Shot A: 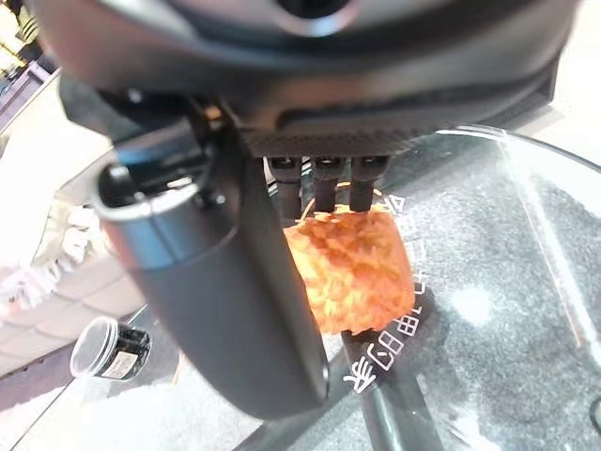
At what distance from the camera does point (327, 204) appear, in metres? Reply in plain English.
Close to 0.154 meters.

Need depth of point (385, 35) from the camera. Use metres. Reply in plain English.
I'd say 0.041 meters.

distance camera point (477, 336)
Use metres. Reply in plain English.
Approximately 0.180 meters.

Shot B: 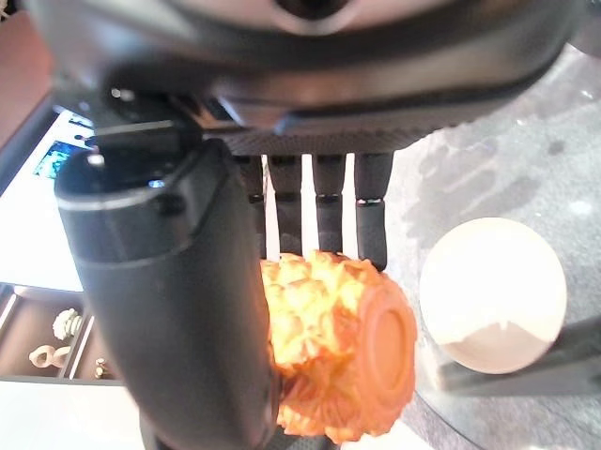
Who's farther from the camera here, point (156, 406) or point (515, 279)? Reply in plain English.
My answer is point (515, 279).

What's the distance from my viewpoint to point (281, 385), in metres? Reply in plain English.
0.097 meters or so.

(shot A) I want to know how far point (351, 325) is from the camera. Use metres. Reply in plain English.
Its depth is about 0.148 meters.

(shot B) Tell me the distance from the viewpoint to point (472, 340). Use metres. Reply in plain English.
Its depth is about 0.339 meters.

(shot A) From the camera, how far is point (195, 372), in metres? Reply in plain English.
Close to 0.298 meters.

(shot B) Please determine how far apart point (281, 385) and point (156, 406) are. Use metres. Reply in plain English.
approx 0.043 meters

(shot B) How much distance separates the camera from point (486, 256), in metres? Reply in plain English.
Roughly 0.337 meters from the viewpoint.

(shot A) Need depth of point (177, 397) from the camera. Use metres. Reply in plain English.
0.293 meters or so.

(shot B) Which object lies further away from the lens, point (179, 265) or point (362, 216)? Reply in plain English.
Point (362, 216) lies farther out.

